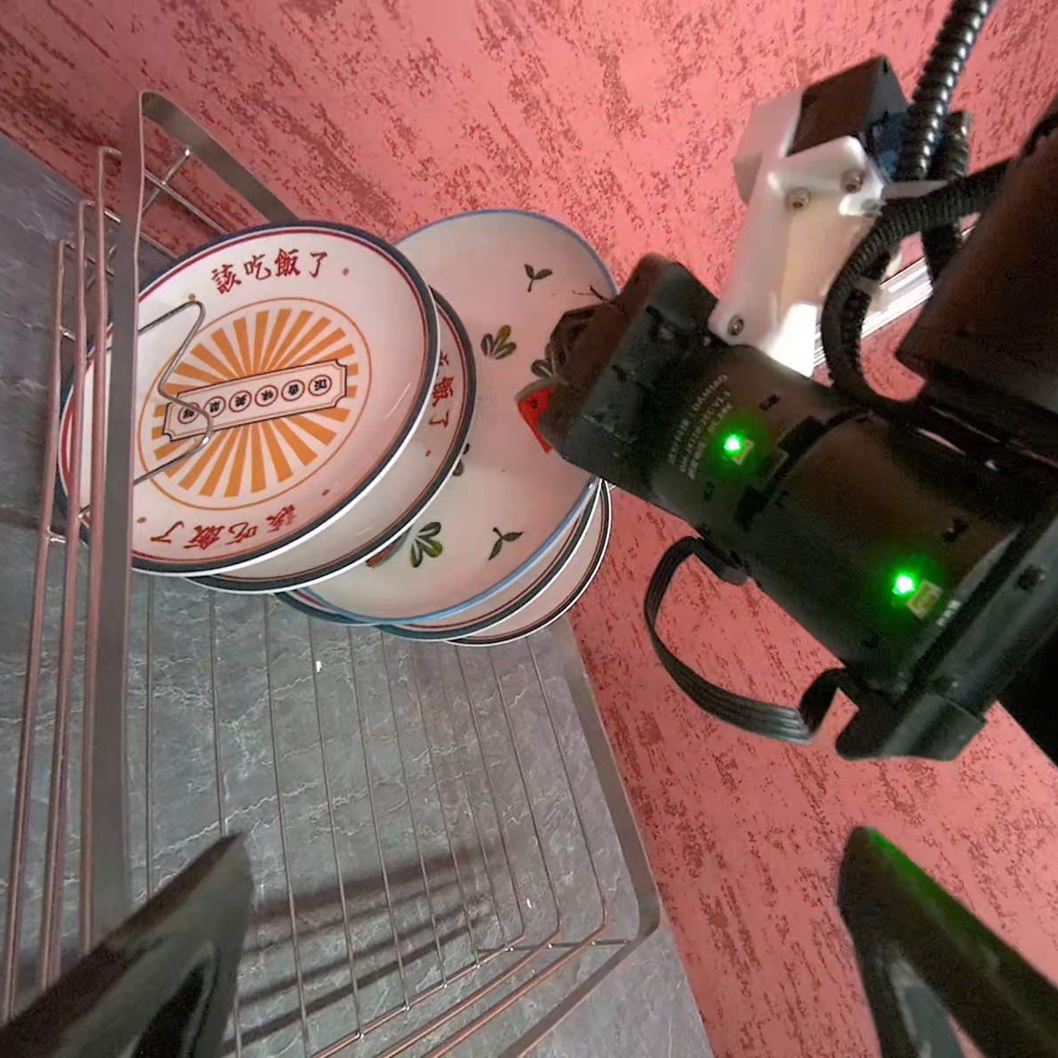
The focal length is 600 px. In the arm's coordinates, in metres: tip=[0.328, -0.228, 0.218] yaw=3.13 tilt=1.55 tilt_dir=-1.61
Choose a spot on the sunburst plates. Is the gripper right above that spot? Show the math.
Sunburst plates: at (266, 402)
Spot straight below the gripper: left of the image
Gap right in the image ~ -0.074 m, ignoring height (the point only appears right of the landing spot because of the viewpoint)
Gap up in the image ~ 0.205 m
Image right, in the arm's axes = (cos(yaw), sin(yaw)) = (cos(3.13), sin(3.13)) = (-1.000, 0.012)
Image up, in the arm's axes = (-sin(yaw), cos(yaw)) = (-0.012, -1.000)
Move = gap right * image right + gap up * image up = -0.074 * (-1.000, 0.012) + 0.205 * (-0.012, -1.000) = (0.072, -0.206) m
Target = tip + move = (0.328, -0.228) + (0.072, -0.206) = (0.400, -0.434) m
Distance to move = sqrt(0.072**2 + (-0.206)**2) = 0.218 m
Lined up (within 0.02 m)? 0.218 >= 0.02, so no
